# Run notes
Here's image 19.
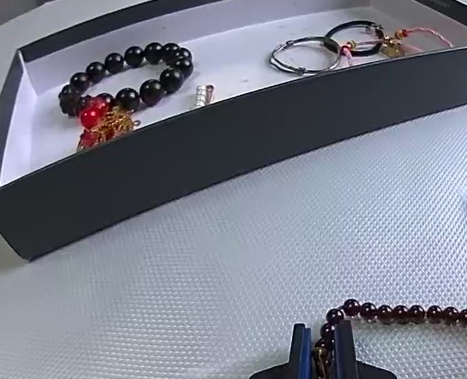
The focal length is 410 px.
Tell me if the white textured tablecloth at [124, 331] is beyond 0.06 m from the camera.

Yes.

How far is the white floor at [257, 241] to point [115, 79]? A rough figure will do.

~0.17 m.

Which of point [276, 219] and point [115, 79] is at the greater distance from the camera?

Point [115, 79].

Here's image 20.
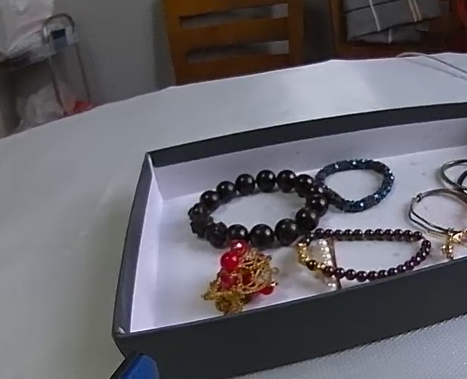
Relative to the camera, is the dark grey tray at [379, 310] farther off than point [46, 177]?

No.

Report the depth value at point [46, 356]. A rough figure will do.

~0.20 m.

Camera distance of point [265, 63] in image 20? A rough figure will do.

~1.19 m.

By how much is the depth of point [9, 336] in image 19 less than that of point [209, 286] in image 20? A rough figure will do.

0.08 m.

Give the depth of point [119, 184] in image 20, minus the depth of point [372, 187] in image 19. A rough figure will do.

0.18 m.

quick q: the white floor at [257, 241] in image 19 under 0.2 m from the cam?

Yes.

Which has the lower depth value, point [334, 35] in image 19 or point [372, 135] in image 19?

Point [372, 135] in image 19.

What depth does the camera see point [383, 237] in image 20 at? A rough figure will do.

~0.22 m.

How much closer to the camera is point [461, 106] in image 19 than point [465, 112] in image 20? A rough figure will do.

0.09 m.

